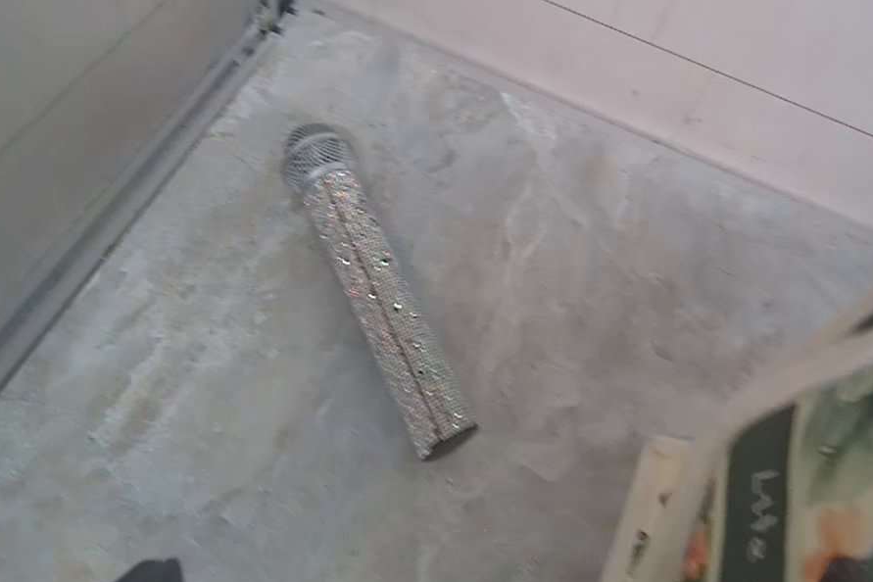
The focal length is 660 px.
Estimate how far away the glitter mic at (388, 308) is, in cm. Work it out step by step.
True size: about 21.3 cm
Edges: (301, 126), (453, 445)
Size in the image = sqrt((453 - 301)^2 + (445 - 126)^2) = 353 px
Depth = focal length * true size / size in the image = 660 * 21.3 / 353 = 39.8 cm
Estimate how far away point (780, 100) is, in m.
0.556
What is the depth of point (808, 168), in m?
0.592
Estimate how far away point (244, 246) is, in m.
0.426
